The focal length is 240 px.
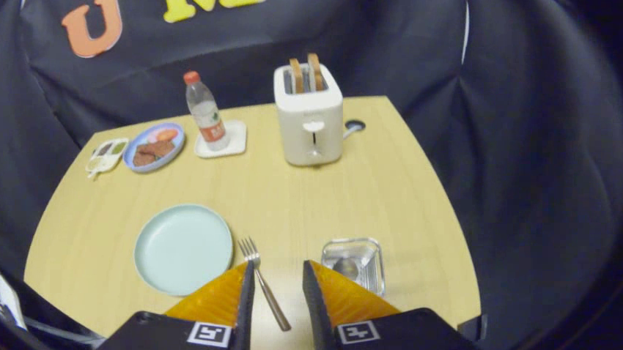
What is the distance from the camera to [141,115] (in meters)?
0.756

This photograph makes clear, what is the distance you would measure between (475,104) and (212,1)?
1009 mm

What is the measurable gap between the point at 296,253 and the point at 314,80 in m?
0.383

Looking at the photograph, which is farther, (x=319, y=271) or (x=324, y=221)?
(x=324, y=221)

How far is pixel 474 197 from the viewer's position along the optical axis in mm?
805

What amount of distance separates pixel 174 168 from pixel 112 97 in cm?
57.9

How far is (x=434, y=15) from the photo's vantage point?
0.564 m

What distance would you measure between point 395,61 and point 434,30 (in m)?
0.236

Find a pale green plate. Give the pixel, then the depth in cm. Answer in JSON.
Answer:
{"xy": [183, 249], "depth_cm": 37.7}

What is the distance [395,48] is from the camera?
69.8cm

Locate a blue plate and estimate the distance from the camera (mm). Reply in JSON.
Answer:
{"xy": [156, 146], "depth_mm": 554}

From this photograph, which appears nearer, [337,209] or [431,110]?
[337,209]

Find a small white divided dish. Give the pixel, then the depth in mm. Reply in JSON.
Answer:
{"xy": [106, 155], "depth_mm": 551}

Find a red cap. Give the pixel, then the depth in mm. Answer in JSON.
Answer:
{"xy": [192, 77], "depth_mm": 402}

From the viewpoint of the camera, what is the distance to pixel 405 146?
0.564 meters

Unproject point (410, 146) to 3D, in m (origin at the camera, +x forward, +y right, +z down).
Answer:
(0.563, 0.254, -0.080)

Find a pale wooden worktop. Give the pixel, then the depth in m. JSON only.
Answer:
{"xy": [302, 202], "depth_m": 0.463}

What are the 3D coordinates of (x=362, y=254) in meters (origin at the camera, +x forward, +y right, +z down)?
(0.332, 0.079, 0.137)

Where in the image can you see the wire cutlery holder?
[358, 258]

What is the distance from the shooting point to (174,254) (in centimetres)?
36.7

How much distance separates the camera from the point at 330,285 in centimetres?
11.4

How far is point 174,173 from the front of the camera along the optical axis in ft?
1.715

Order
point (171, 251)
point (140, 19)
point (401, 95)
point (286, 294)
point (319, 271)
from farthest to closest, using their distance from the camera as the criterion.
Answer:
point (401, 95), point (140, 19), point (171, 251), point (286, 294), point (319, 271)
